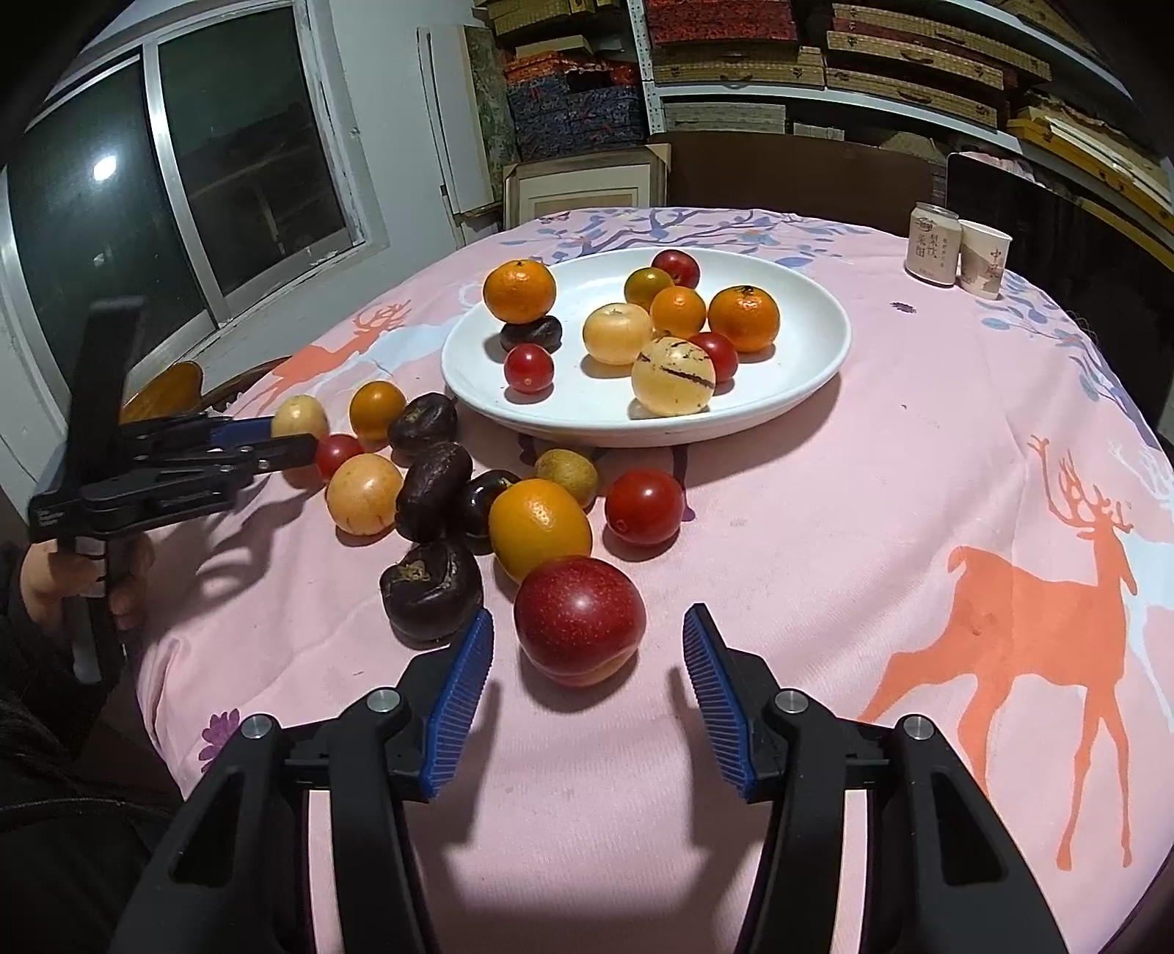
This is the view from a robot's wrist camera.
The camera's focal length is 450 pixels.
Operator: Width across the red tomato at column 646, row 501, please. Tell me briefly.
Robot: It's about 3.0 centimeters across.
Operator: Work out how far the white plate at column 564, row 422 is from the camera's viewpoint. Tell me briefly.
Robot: Approximately 18.6 centimeters.
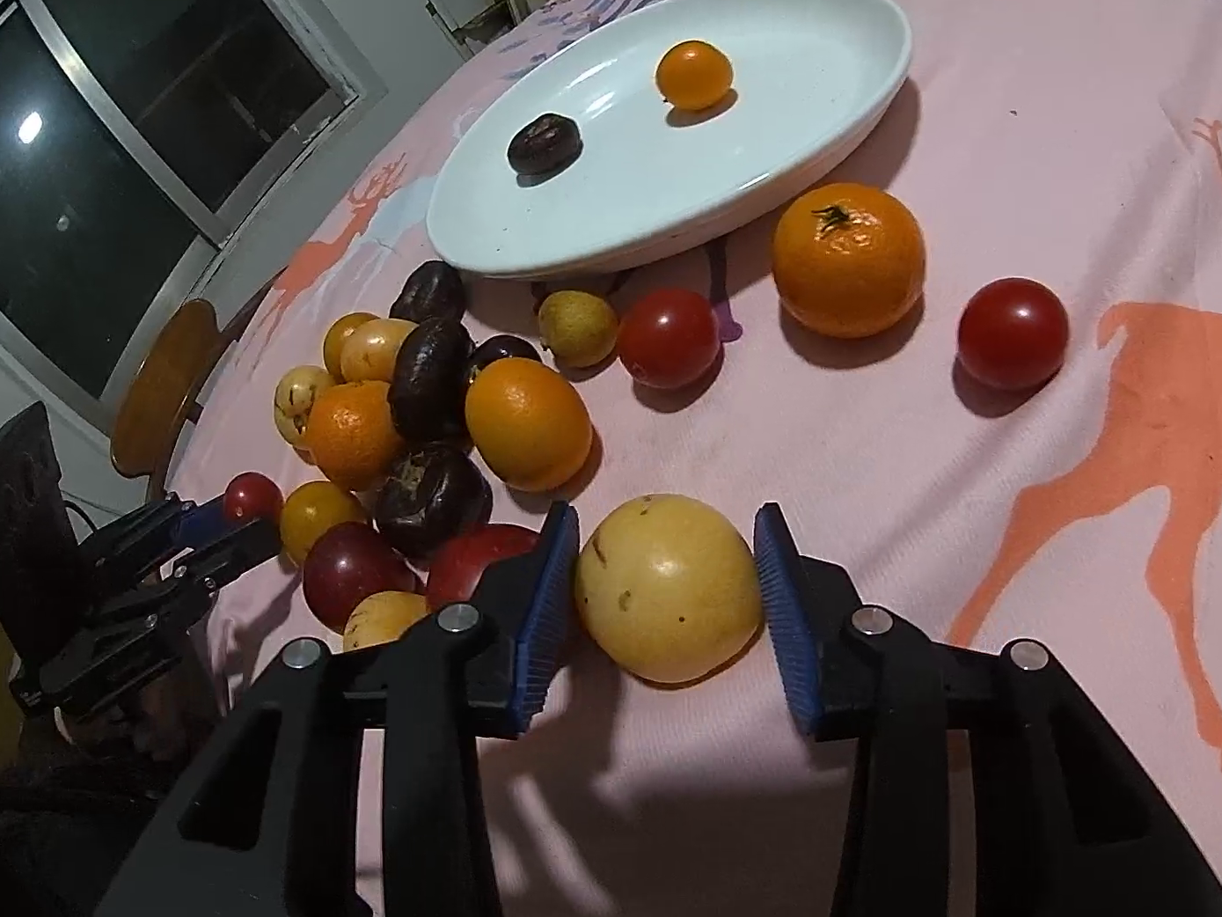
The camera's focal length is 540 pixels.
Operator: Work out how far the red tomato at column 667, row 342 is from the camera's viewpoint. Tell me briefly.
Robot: Approximately 15.2 centimeters.
